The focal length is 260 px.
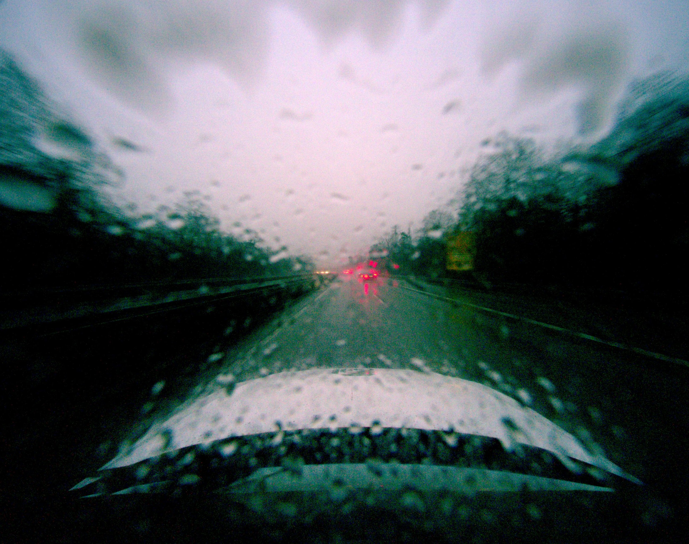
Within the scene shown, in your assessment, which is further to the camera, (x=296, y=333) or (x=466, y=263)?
(x=466, y=263)

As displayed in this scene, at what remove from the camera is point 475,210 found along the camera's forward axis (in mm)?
25778

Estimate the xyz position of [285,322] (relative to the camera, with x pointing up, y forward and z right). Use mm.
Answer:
(-1543, 7678, -1903)

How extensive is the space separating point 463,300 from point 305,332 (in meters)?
23.6

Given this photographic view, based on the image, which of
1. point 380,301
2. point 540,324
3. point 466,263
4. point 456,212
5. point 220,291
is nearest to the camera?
point 540,324

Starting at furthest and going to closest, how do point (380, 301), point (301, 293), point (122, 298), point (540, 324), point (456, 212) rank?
point (456, 212), point (301, 293), point (380, 301), point (540, 324), point (122, 298)

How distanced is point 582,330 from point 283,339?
7.18 m

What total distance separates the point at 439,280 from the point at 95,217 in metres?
34.1

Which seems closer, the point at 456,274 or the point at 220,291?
the point at 220,291

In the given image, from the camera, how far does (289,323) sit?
773cm

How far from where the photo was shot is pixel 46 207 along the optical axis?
76.2ft

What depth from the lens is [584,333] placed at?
6092 millimetres

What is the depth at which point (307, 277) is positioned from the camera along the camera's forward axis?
1008 inches

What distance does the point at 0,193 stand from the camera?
22.4 meters

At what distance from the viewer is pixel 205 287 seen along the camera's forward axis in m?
7.00

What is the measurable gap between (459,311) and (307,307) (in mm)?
20188

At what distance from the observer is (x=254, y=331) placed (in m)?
6.83

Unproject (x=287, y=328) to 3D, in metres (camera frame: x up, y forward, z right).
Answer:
(-1.60, 7.15, -1.71)

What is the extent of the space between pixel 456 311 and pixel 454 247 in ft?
21.4

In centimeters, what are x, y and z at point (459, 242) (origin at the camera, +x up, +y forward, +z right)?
(282, 2645, 1135)

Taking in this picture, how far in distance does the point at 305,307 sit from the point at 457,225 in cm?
2099

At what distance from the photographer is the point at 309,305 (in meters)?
11.5

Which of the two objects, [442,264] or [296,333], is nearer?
[296,333]
